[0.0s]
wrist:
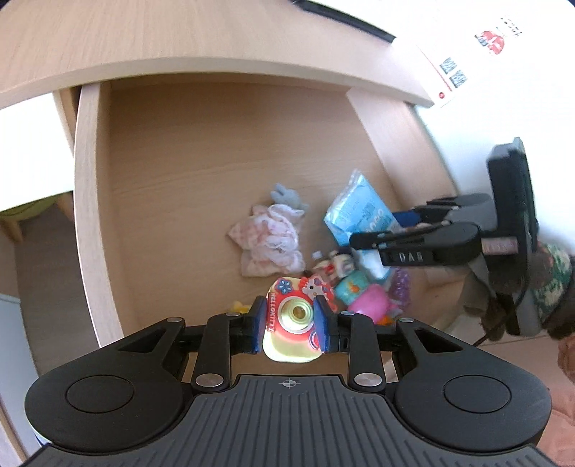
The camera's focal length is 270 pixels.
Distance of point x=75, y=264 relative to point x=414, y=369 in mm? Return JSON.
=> {"estimate_mm": 948}
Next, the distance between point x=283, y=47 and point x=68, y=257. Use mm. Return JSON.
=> {"estimate_mm": 886}
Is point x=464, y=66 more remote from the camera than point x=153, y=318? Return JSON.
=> {"estimate": true}
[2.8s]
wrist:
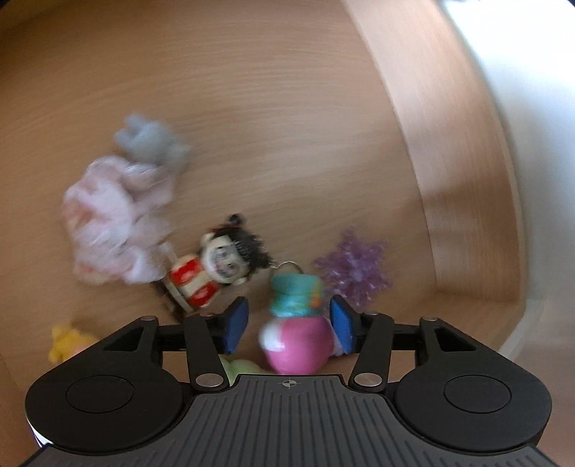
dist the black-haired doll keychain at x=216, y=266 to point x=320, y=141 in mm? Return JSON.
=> {"estimate_mm": 107}
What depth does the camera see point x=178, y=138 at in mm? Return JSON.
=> {"estimate_mm": 139}
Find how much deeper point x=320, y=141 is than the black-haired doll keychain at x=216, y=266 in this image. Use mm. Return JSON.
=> {"estimate_mm": 42}
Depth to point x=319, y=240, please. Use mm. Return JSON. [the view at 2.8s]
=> {"estimate_mm": 173}
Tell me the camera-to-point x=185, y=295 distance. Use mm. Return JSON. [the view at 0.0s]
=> {"estimate_mm": 204}
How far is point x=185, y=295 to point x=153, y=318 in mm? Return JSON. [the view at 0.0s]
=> {"estimate_mm": 34}
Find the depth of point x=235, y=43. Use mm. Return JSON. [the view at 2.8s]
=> {"estimate_mm": 151}
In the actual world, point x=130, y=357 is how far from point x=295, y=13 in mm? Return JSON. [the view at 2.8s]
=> {"estimate_mm": 252}
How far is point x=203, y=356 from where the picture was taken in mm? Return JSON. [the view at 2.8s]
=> {"estimate_mm": 69}
